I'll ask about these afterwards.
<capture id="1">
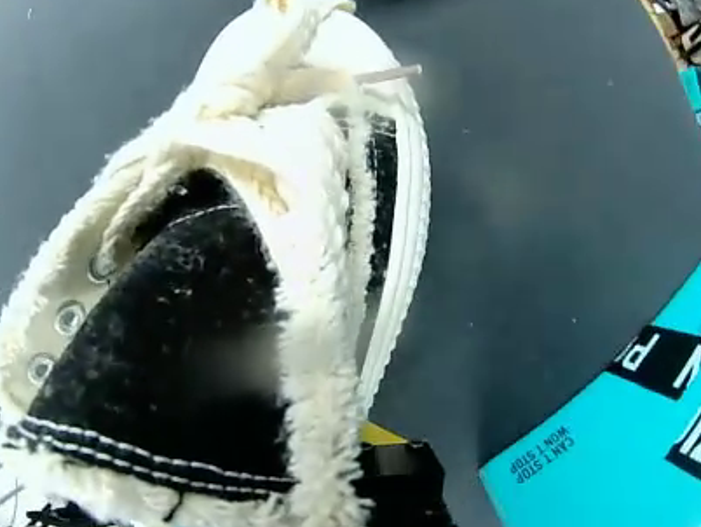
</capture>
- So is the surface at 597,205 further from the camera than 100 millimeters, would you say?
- Yes
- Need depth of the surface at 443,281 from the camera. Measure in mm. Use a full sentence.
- Seen from the camera, the surface at 443,281 lies at a depth of 214 millimeters.
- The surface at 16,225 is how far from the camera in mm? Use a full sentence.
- From the look of it, the surface at 16,225 is 200 millimeters from the camera.
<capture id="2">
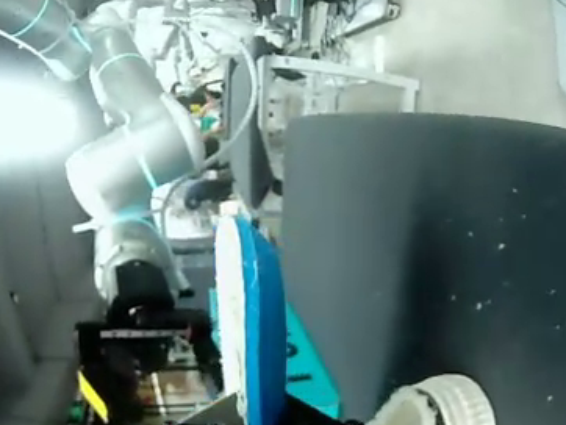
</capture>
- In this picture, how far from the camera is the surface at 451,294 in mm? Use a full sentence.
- Along the camera's viewing axis, the surface at 451,294 is 203 millimeters out.
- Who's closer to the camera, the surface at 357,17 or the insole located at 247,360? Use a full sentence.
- Between the surface at 357,17 and the insole located at 247,360, the one that comes first in depth is the insole located at 247,360.
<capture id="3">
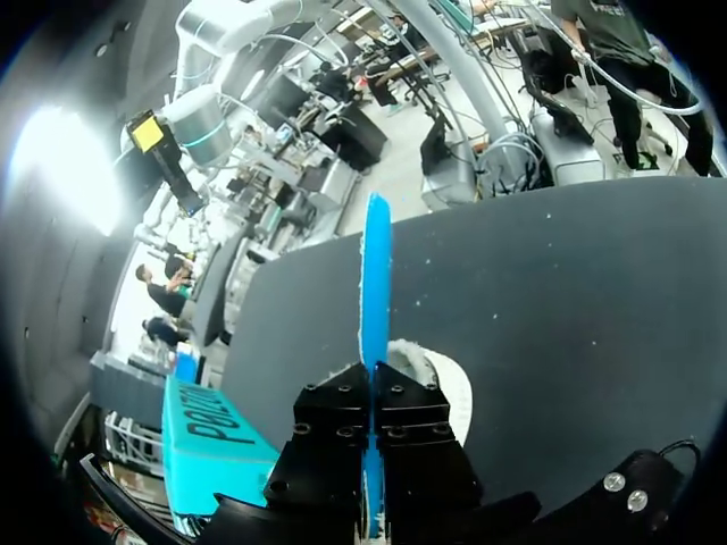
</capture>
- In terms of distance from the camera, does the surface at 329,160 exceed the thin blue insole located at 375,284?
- Yes
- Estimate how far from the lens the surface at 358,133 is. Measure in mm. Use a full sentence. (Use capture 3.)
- The distance between the lens and the surface at 358,133 is 1768 millimeters.
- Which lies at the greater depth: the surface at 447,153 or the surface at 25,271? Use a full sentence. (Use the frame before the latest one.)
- Comparing the surface at 25,271 and the surface at 447,153, the more distant object is the surface at 25,271.
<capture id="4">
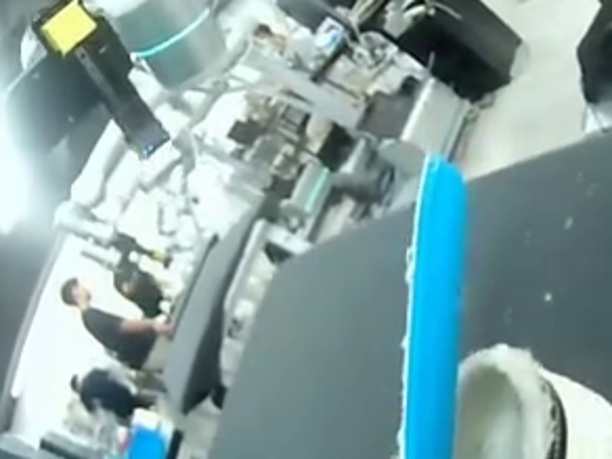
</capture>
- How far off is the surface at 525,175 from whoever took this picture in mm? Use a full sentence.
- The photo places the surface at 525,175 at a depth of 259 millimeters.
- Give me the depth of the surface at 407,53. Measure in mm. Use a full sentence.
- From where the picture was taken, the surface at 407,53 is about 2025 millimeters away.
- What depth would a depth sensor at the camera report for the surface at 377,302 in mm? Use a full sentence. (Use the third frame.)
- The surface at 377,302 sits 107 millimeters from the camera.
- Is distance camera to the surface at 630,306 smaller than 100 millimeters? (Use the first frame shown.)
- No
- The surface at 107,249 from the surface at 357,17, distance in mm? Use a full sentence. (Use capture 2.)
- The 3D distance between the surface at 107,249 and the surface at 357,17 comes to 1921 millimeters.
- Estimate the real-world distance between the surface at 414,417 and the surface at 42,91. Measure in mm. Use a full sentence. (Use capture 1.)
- In the real scene, the surface at 414,417 and the surface at 42,91 are separated by 370 millimeters, point to point.
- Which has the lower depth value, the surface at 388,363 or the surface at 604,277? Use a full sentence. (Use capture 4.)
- Looking at the surface at 388,363 and the surface at 604,277, what sits nearer the lens is the surface at 604,277.
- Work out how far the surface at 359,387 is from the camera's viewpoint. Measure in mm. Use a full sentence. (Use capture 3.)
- The distance between the camera and the surface at 359,387 comes out to 85 millimeters.
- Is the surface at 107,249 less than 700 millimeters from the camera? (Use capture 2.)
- Yes
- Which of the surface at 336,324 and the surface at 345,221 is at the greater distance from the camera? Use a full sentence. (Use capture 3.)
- Between the surface at 336,324 and the surface at 345,221, the more distant from the lens is the surface at 345,221.
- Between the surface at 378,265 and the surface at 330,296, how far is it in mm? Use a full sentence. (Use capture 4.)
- The distance separating the surface at 330,296 and the surface at 378,265 is roughly 85 millimeters.
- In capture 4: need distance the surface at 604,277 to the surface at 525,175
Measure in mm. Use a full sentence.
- The actual distance between the surface at 604,277 and the surface at 525,175 is close to 110 millimeters.
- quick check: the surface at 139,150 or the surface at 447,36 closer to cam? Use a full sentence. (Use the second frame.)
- Of the surface at 139,150 and the surface at 447,36, the camera is closer to the surface at 139,150.
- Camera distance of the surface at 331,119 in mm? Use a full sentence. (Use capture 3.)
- The camera sees the surface at 331,119 at a depth of 1691 millimeters.
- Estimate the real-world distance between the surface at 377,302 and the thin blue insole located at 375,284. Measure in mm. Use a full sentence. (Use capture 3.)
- The distance separating the surface at 377,302 and the thin blue insole located at 375,284 is roughly 8 millimeters.
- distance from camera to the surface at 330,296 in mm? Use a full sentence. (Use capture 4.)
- The camera depth at the surface at 330,296 is 449 millimeters.
